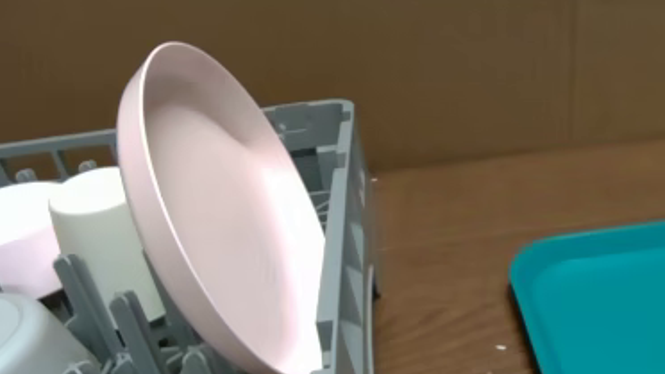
Q: Checking: how far is point x=565, y=163 from my camera right now?
A: It's about 55.7 cm away.
Q: More than 32 cm between the camera and the rack wall at x=338, y=357? True or false?
A: false
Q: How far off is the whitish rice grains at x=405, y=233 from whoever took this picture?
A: The camera can't see the whitish rice grains from here.
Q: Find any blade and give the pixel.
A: This photo doesn't show any blade.
